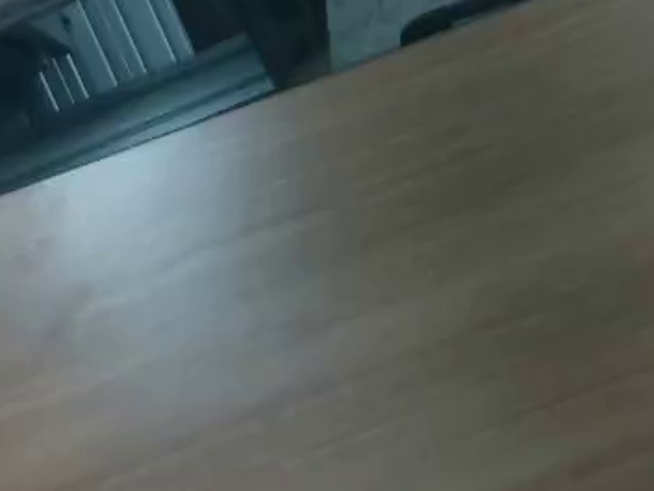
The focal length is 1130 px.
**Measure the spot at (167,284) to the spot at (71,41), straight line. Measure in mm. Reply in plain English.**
The direct distance between the spot at (167,284) and the spot at (71,41) works out to 621 mm.

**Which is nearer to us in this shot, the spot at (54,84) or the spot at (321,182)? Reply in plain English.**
Of the spot at (54,84) and the spot at (321,182), the shallower in depth is the spot at (321,182).

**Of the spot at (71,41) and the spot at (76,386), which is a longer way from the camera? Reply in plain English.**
Of the spot at (71,41) and the spot at (76,386), the one sitting further away is the spot at (71,41).

